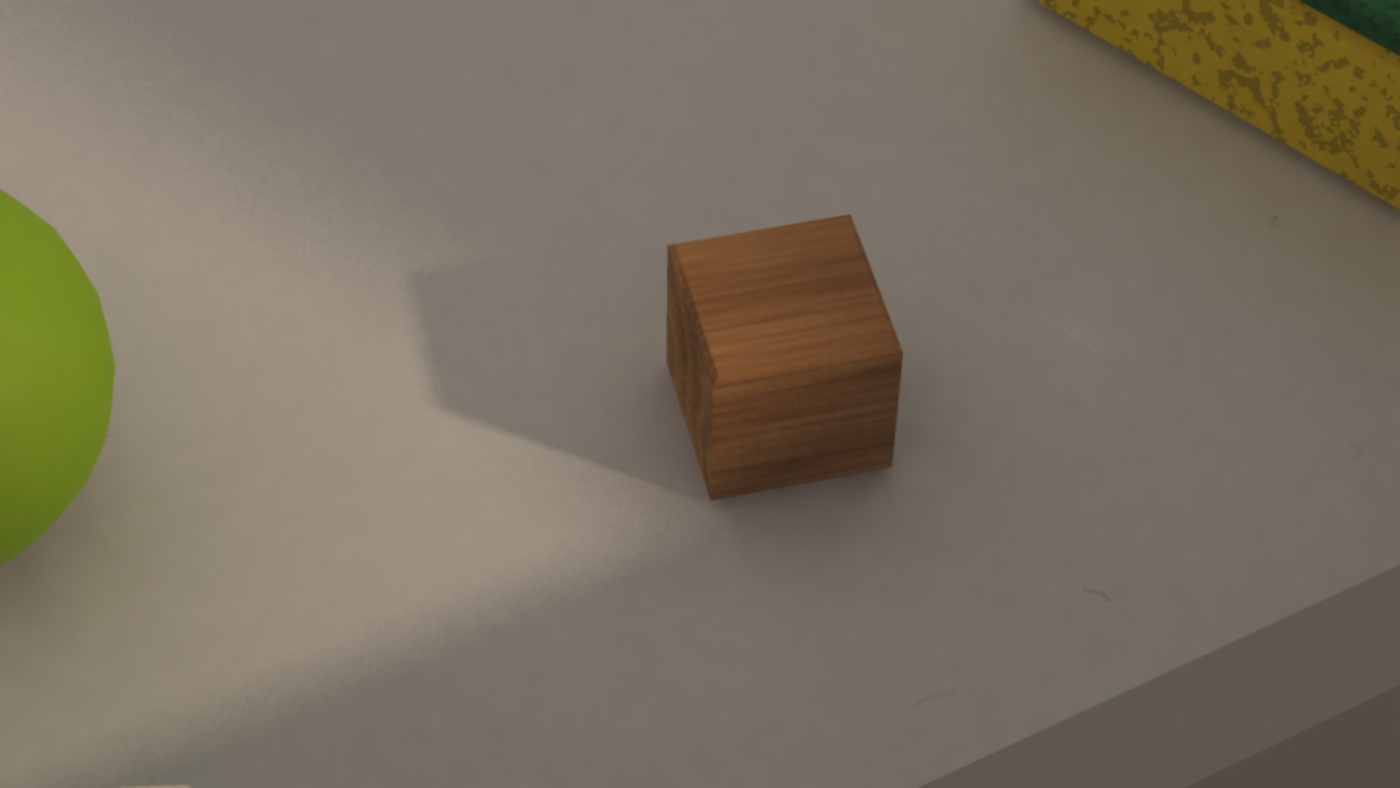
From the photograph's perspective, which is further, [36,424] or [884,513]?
[884,513]

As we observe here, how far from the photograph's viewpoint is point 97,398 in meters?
0.438

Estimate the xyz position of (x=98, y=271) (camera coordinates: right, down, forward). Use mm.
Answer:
(-93, -19, 494)

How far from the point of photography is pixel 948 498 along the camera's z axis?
468 millimetres

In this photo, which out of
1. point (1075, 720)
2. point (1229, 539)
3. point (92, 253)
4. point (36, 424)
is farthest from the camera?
point (92, 253)

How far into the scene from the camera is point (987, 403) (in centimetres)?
48.0

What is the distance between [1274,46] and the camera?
0.502m

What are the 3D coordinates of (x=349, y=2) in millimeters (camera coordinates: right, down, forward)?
(-59, -66, 535)

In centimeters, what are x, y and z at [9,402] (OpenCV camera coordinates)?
(-9.1, 0.1, 42.2)

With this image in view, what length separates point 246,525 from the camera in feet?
1.518

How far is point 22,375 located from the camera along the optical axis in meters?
0.423

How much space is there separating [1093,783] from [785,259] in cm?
13.3

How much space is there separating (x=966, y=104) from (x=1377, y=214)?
0.224 feet

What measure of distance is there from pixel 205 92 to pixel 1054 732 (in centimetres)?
22.4

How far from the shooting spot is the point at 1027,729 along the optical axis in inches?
17.39

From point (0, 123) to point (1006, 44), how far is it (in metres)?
0.165

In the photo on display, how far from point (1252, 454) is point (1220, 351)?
20mm

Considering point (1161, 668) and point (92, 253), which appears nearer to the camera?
point (1161, 668)

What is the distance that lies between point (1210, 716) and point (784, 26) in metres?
0.208

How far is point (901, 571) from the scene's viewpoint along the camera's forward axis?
1.506 feet

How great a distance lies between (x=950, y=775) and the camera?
34.7 cm

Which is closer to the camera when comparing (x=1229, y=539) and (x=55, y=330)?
(x=55, y=330)

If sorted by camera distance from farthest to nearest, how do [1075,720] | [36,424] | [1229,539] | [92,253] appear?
[92,253] > [1229,539] > [36,424] > [1075,720]
